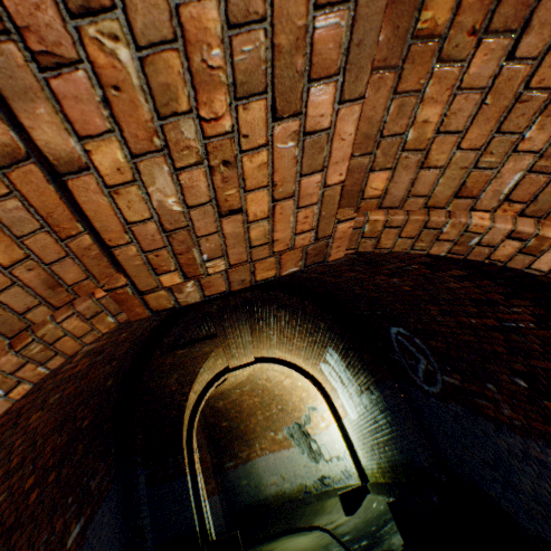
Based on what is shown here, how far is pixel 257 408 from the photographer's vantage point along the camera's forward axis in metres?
14.2

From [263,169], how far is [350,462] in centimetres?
1161

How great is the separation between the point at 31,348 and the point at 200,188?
0.93 metres

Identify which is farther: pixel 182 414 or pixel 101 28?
pixel 182 414

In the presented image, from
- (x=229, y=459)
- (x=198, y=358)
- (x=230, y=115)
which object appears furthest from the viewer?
(x=229, y=459)

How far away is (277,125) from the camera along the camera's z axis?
0.93 meters

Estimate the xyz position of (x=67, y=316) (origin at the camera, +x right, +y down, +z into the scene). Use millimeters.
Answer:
(-809, 161, 1328)

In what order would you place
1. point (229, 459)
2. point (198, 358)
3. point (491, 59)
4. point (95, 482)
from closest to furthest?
point (491, 59) < point (95, 482) < point (198, 358) < point (229, 459)

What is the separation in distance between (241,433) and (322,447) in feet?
11.6

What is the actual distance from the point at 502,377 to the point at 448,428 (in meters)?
1.76

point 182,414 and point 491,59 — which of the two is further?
point 182,414

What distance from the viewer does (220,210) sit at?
1128 mm

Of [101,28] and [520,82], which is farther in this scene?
[520,82]

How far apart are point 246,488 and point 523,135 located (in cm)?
1520

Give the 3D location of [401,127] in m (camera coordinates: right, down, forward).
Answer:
(0.41, -0.49, 1.21)

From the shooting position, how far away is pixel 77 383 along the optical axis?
10.7 ft

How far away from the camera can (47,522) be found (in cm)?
320

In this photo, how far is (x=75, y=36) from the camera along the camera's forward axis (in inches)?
23.7

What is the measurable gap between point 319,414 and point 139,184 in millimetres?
12546

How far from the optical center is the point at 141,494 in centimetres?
530

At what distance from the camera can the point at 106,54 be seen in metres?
0.64

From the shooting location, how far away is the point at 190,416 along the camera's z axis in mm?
10517

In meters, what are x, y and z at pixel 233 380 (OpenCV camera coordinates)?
(-1.54, 3.68, 12.54)
